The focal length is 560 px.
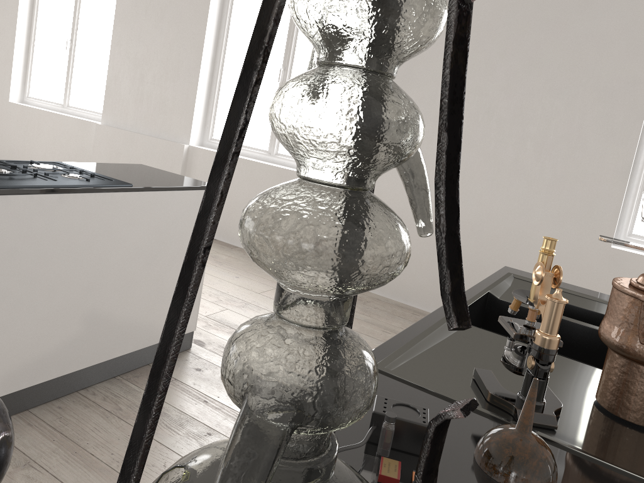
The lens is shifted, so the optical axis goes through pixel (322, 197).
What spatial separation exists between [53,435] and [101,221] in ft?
2.67

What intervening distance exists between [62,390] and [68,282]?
48cm

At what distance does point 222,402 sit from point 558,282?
6.26 ft

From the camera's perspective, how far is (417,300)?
4384 millimetres

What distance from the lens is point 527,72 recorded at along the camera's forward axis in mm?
3925

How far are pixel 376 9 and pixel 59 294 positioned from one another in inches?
87.1

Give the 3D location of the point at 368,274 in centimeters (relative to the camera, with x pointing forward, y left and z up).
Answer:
(30, -3, -4)

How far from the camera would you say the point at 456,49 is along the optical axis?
29cm

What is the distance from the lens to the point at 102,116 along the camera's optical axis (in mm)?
6182

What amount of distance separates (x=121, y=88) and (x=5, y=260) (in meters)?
4.42

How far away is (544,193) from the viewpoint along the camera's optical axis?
153 inches

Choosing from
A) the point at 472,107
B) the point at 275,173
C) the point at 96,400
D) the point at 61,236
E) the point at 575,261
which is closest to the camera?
the point at 61,236

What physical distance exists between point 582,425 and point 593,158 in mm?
3180

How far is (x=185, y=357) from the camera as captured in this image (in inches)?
112

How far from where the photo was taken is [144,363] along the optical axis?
2673 mm

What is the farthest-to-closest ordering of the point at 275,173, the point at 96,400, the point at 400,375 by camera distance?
the point at 275,173, the point at 96,400, the point at 400,375

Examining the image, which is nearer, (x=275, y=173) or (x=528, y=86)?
(x=528, y=86)

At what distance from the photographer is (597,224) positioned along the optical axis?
3.73 m

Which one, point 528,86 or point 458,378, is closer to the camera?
point 458,378

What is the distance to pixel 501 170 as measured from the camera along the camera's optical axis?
13.2 ft

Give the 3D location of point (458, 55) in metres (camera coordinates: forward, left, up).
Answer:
(0.29, -0.07, 0.07)

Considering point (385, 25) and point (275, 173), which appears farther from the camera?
point (275, 173)

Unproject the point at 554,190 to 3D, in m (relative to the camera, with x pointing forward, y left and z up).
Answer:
(3.86, -1.61, 0.05)
